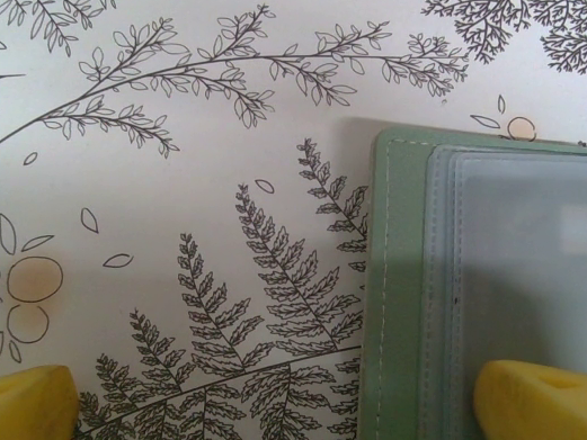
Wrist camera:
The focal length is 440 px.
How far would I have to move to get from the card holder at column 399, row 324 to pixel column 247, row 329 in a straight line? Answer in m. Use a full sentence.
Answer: As the crow flies, the card holder at column 399, row 324 to pixel column 247, row 329 is 0.034 m.
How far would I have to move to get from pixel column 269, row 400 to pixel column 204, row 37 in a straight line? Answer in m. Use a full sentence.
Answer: As the crow flies, pixel column 269, row 400 to pixel column 204, row 37 is 0.092 m.
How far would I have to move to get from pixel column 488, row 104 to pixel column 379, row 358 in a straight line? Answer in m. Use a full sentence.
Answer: As the crow flies, pixel column 488, row 104 to pixel column 379, row 358 is 0.072 m.
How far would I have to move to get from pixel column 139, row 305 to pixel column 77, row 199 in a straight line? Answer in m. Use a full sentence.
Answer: As the crow flies, pixel column 139, row 305 to pixel column 77, row 199 is 0.030 m.
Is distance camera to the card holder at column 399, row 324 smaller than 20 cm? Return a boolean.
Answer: true
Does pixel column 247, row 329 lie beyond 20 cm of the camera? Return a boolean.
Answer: false
